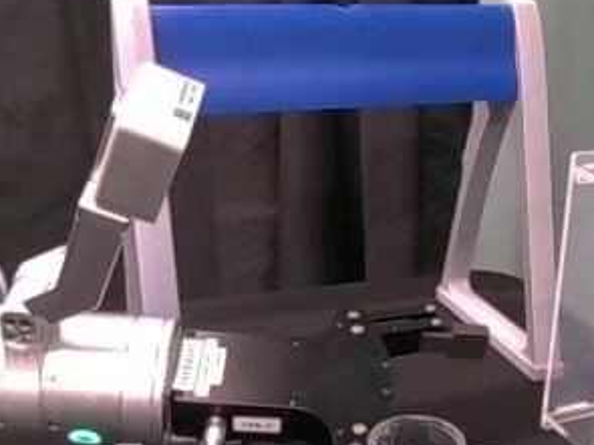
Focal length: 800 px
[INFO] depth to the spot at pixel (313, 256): 41.8 in.
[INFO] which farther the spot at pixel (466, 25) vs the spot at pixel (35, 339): The spot at pixel (466, 25).
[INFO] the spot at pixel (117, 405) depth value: 13.3 in.
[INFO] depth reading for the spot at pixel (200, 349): 14.2 in.
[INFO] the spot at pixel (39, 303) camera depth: 12.8 in.
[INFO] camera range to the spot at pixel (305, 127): 39.8 in.
